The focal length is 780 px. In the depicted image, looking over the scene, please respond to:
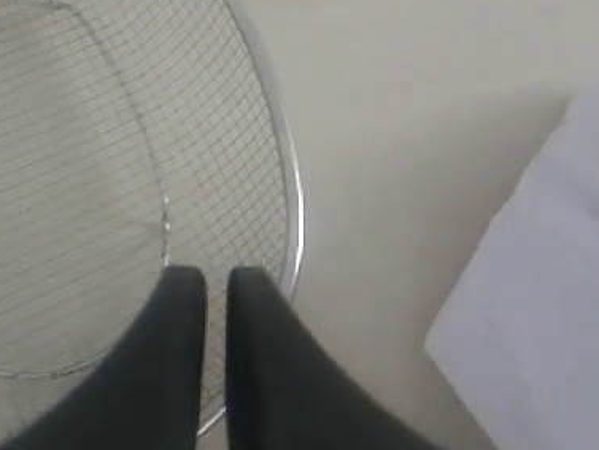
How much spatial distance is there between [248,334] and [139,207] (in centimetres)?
26.1

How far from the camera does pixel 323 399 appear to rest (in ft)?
0.254

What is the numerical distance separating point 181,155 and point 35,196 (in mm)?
68

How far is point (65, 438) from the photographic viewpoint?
0.225ft

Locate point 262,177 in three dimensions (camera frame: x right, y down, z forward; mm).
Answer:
(-17, -22, 362)

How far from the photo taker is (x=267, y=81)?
1.248ft

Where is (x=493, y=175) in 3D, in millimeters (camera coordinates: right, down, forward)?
(93, -24, 386)

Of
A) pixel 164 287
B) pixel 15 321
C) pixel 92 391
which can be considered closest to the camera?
pixel 92 391

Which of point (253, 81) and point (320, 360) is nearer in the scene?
point (320, 360)

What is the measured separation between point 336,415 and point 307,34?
0.340 m

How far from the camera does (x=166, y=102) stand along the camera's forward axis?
1.194 feet

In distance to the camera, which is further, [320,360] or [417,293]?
[417,293]

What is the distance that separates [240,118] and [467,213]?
115 millimetres

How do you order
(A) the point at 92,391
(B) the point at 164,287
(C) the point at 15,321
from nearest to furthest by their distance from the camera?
(A) the point at 92,391 → (B) the point at 164,287 → (C) the point at 15,321

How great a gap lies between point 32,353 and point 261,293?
23.6 centimetres

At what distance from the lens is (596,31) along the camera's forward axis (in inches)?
16.91

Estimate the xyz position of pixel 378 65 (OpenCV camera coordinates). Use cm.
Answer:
(4.0, -8.1, 39.6)

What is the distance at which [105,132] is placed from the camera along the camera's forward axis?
13.87 inches

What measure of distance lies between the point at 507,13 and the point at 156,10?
0.188 m

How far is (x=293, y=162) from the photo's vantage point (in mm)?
368

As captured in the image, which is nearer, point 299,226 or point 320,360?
point 320,360

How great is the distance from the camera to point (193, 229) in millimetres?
345

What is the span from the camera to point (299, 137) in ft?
1.225
